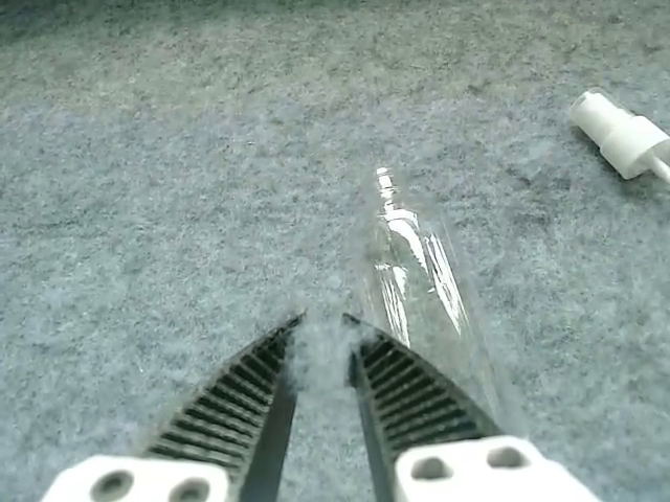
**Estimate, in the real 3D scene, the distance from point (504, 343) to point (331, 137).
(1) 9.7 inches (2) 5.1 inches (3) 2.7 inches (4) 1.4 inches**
(2) 5.1 inches

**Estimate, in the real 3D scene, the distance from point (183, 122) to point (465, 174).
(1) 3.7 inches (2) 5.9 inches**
(2) 5.9 inches

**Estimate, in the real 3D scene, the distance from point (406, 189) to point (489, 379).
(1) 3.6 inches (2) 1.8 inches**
(1) 3.6 inches

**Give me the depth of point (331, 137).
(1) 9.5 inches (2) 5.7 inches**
(1) 9.5 inches

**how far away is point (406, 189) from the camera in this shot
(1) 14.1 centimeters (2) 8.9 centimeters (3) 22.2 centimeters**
(3) 22.2 centimeters

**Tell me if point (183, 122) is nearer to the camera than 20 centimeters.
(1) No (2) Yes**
(1) No

